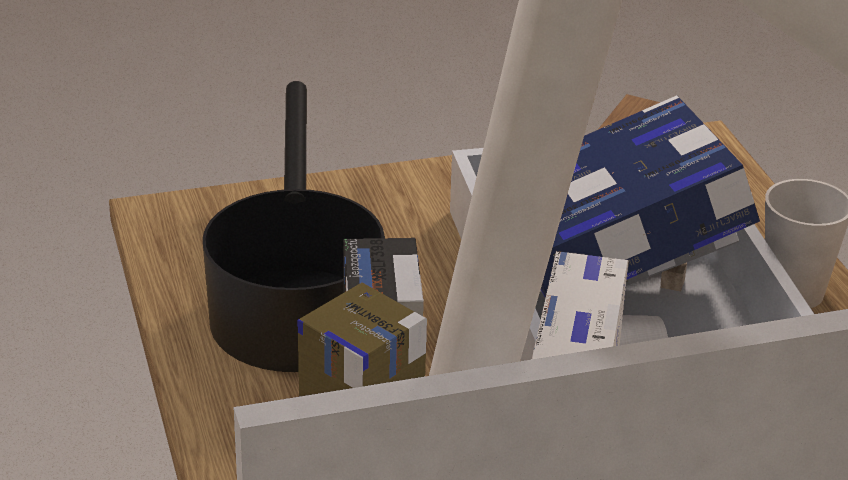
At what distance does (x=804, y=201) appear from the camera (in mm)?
1749

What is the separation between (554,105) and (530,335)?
0.572 m

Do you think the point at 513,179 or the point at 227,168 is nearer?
the point at 513,179

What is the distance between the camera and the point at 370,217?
1.693 meters

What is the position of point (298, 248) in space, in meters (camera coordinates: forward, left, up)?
(1.759, 0.124, -0.008)

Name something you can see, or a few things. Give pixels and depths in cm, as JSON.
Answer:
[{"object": "cube", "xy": [674, 278], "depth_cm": 175.1}, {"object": "pot", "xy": [279, 255], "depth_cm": 176.0}]

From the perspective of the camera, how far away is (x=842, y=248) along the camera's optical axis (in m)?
3.339

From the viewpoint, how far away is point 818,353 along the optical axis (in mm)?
1121

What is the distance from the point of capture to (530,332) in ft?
5.180

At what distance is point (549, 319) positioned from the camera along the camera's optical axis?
4.422 ft

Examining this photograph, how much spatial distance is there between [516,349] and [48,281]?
7.049 feet

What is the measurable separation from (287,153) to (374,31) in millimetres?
2302

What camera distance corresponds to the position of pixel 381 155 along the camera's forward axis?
3.582 m

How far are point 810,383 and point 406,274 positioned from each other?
0.427 m

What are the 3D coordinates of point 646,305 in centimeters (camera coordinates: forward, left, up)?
(173.6, -21.8, -6.4)

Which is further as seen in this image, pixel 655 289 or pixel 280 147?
pixel 280 147

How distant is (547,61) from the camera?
1.014 meters

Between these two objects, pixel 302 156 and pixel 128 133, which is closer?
pixel 302 156
